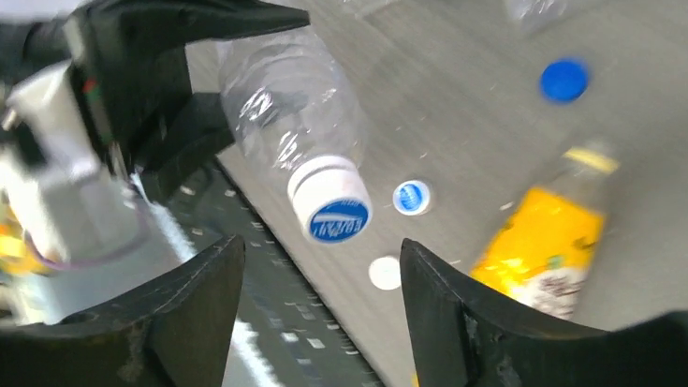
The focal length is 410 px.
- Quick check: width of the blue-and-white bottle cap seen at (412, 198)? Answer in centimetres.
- Approximately 3.3 centimetres
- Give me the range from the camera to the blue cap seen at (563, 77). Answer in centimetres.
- Approximately 28.6 centimetres
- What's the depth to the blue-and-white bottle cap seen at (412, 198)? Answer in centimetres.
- Approximately 34.5 centimetres
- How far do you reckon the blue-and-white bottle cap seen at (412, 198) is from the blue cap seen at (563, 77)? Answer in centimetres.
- Approximately 14.2 centimetres
